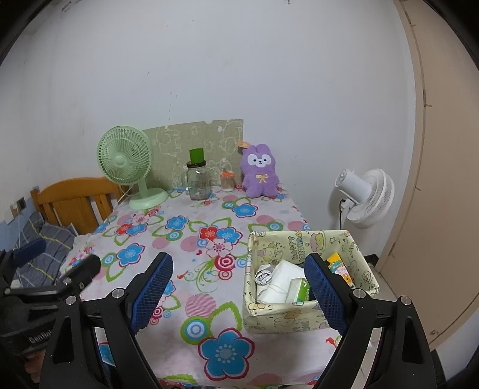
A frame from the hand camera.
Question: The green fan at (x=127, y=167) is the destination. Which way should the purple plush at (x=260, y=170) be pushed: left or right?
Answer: left

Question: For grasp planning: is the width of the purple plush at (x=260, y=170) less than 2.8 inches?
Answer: no

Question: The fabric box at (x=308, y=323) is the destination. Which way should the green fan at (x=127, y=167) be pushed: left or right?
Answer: right

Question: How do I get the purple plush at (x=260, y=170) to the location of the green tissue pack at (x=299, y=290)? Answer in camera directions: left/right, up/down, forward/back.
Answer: right: 0.4 inches, down: 9.8 inches, back: 16.8 inches

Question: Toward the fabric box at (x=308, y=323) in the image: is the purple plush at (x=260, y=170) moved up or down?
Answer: down

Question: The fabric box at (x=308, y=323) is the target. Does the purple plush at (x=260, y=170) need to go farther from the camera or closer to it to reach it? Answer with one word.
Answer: closer

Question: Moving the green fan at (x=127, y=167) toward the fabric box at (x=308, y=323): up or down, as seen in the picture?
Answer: down

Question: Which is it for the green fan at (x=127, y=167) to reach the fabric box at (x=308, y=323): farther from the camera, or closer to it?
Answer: closer

